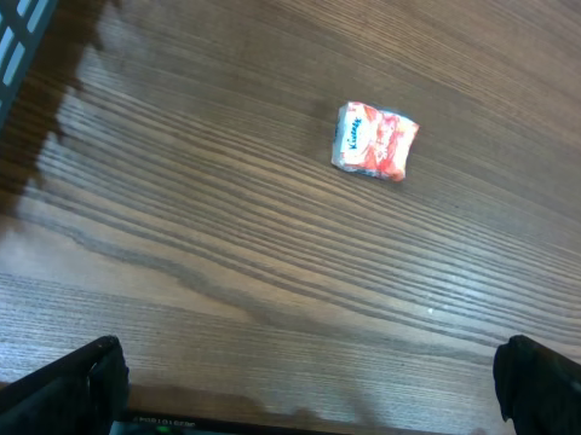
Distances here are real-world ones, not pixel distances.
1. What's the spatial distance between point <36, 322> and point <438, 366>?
About 350mm.
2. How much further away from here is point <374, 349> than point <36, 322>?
Around 67mm, I think.
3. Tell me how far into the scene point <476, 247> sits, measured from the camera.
Roughly 392mm from the viewpoint.
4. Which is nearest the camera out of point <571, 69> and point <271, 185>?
Should be point <271, 185>.
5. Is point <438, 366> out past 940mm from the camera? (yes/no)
no
